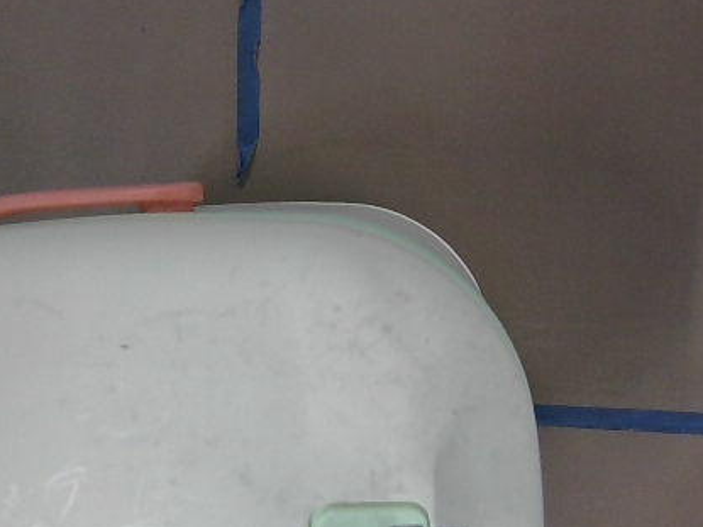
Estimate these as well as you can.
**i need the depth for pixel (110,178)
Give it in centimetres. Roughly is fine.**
35

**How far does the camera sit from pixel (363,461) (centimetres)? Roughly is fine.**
17

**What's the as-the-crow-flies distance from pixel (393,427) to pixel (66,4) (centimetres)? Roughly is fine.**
27

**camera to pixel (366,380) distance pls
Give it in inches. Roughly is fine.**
6

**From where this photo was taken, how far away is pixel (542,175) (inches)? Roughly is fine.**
13

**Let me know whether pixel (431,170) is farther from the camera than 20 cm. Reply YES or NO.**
YES

